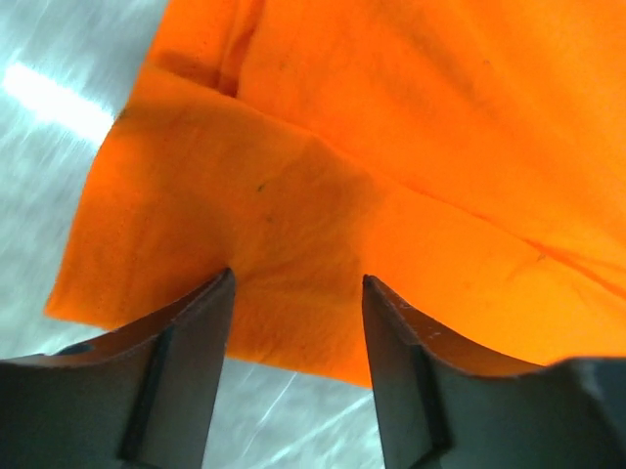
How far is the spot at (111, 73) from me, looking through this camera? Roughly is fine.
11cm
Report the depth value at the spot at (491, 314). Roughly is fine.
20cm
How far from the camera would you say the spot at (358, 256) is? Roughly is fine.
16cm
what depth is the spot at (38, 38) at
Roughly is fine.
10cm
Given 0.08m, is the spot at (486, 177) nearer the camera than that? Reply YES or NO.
NO
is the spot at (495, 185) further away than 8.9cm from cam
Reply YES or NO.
YES
